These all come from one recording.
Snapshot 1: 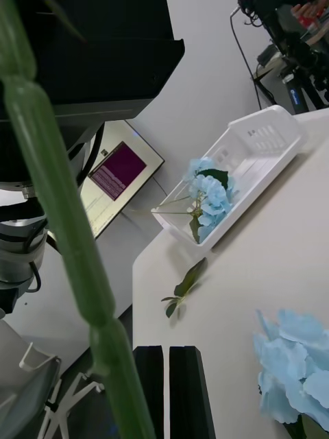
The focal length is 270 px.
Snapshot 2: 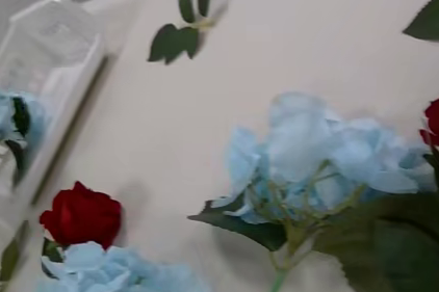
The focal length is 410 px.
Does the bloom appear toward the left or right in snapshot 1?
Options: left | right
right
